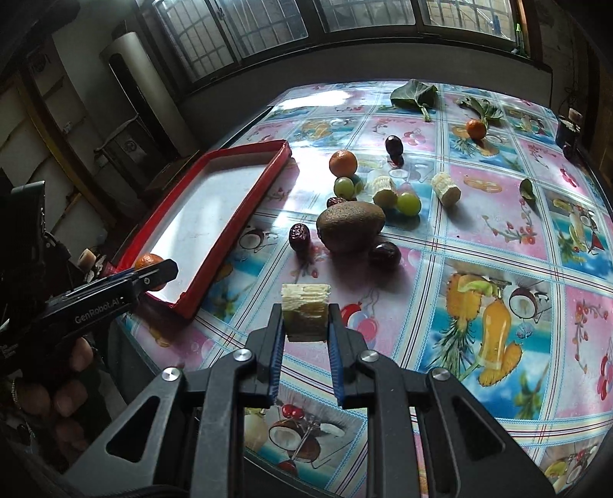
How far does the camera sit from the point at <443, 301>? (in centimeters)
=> about 16.3 centimeters
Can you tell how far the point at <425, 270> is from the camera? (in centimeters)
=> about 18.4 centimeters
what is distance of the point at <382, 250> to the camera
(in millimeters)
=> about 185 millimeters
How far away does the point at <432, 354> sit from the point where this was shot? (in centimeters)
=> about 14.1 centimeters
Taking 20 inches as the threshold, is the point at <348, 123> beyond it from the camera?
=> no
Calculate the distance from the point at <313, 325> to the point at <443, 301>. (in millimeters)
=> about 124 millimeters
